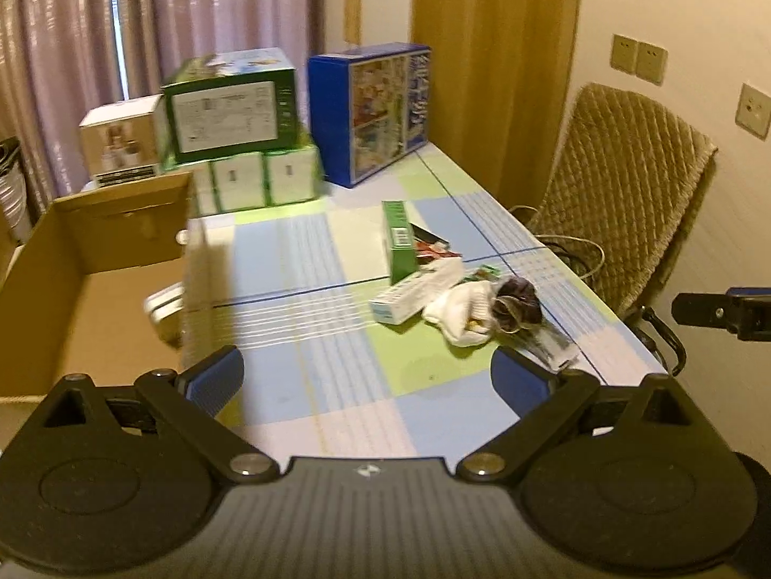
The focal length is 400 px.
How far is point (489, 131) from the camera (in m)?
0.975
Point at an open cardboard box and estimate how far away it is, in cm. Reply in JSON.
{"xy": [85, 288], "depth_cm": 46.1}
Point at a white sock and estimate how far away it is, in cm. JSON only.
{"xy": [462, 312], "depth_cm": 38.9}
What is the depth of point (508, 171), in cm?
108.0
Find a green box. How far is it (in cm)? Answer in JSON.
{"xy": [399, 241], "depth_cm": 47.6}
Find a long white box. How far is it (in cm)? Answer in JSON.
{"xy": [414, 294], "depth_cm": 43.7}
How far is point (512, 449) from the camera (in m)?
0.063
